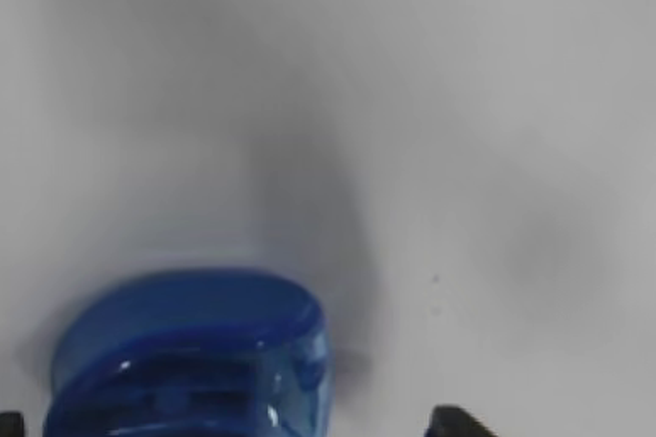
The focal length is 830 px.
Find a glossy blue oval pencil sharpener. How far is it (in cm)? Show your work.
Position in the image: (187, 419)
Opposite edges: (53, 403), (329, 403)
Size in the image = 329 - 53 = 276 px
True size ≈ 3.8 cm
Depth = focal length × true size / size in the image = 830 × 3.8 / 276 = 11.4 cm
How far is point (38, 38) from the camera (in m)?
0.10
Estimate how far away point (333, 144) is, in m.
0.12
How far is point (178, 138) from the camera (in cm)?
11.2
